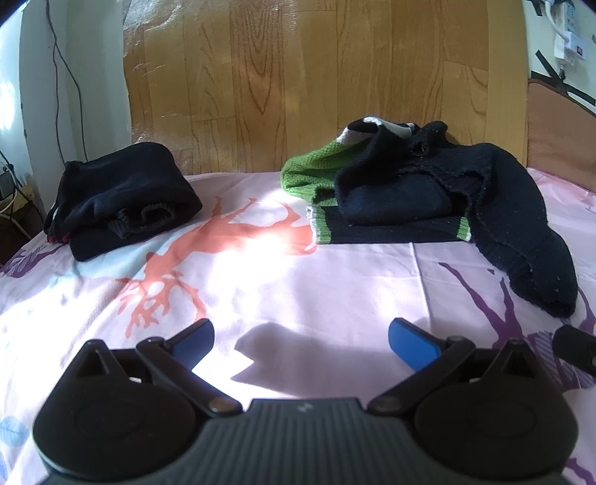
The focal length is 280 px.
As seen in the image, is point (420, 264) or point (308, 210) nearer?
point (420, 264)

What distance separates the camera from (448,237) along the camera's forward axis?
263mm

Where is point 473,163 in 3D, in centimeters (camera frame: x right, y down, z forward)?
(16.8, -9.3, 22.8)

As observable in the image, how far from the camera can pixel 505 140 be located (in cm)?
39.1

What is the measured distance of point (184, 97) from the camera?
43.8 cm

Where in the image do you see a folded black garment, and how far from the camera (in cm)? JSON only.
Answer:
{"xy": [123, 202], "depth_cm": 25.3}

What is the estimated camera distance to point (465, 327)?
172 millimetres

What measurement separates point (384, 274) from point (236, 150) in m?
0.398

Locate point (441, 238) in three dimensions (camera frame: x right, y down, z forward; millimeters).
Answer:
(142, -19, 263)

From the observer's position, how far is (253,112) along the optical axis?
45.2 cm

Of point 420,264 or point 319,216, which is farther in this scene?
point 319,216

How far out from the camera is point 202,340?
127 millimetres

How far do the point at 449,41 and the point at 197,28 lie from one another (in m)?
0.452

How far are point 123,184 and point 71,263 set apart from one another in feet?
0.375

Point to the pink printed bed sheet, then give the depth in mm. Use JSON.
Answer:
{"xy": [335, 284], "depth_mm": 216}

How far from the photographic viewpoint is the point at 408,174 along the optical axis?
0.281 m

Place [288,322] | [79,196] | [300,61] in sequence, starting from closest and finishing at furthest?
[288,322]
[79,196]
[300,61]

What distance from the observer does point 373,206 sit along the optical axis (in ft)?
0.892

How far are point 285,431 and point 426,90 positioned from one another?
51.5cm
